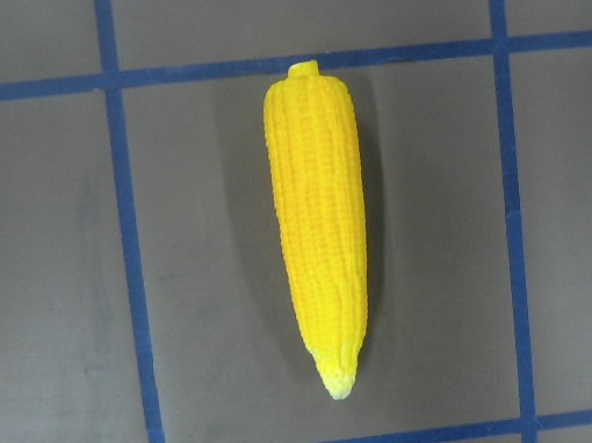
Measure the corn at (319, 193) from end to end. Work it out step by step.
Actual size ≈ 19.1 cm
Edge pixels: (301, 63), (347, 396)
Apparent size = √((347 − 301)² + (396 − 63)²) = 336 px
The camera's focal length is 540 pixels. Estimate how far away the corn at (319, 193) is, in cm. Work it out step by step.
Distance = focal length × actual size ÷ apparent size = 540 × 19.1 ÷ 336 = 30.7 cm
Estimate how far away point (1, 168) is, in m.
0.318
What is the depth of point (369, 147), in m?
0.331
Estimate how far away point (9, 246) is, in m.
0.323
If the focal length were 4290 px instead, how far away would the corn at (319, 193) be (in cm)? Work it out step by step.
Distance = focal length × actual size ÷ apparent size = 4290 × 19.1 ÷ 336 = 243.9 cm
